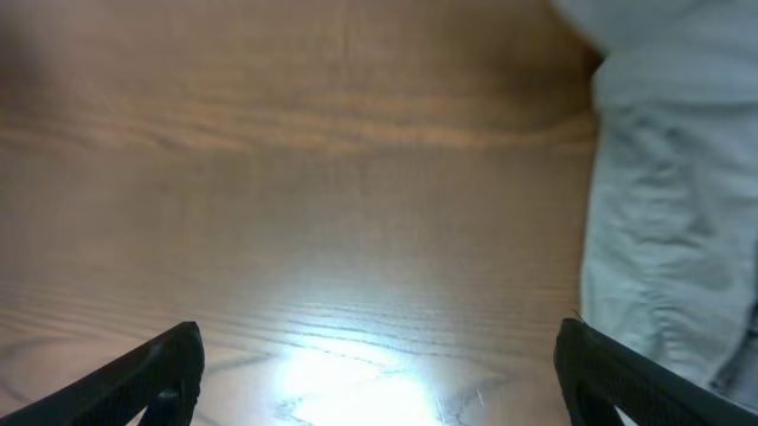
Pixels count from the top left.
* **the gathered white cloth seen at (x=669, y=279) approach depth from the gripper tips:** 6 inches.
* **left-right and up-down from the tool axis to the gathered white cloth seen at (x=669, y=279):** Right 8 inches, down 3 inches.
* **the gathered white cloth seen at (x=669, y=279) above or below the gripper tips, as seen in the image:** Above.
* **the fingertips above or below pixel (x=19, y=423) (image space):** Above.
